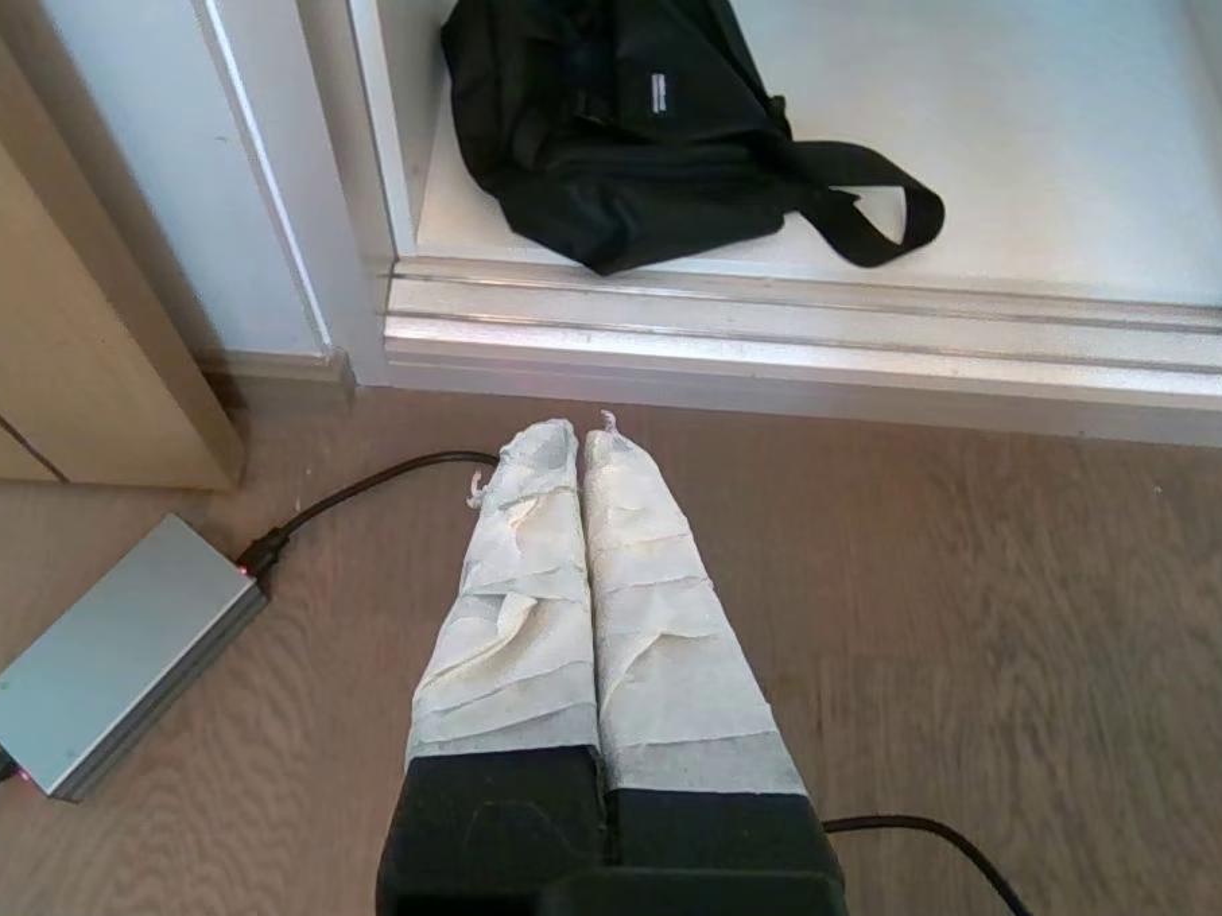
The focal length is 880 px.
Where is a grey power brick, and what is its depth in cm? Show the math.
Position in the image: (117, 656)
Edge pixels: (13, 762), (222, 554)
Size in pixels = √((222 - 13)² + (762 - 554)²) = 295 px
Actual size ≈ 21.7 cm
Distance = focal length × actual size / size in pixels = 880 × 21.7 / 295 = 64.7 cm
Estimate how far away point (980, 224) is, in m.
0.81
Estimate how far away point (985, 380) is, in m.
0.75
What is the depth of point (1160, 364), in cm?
74.9
